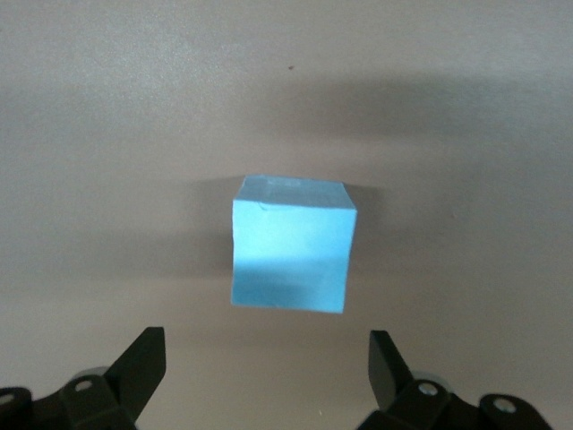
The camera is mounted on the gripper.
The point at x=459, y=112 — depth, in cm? approximately 20.6 centimeters
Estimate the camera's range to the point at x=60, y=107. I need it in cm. approximately 20.6 centimeters
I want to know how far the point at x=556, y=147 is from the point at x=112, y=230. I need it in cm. approximately 28.9 centimeters
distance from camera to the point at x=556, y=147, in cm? approximately 21.2 centimeters
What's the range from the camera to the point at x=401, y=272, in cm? approximately 24.1 centimeters
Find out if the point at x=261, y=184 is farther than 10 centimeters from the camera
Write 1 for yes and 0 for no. 1
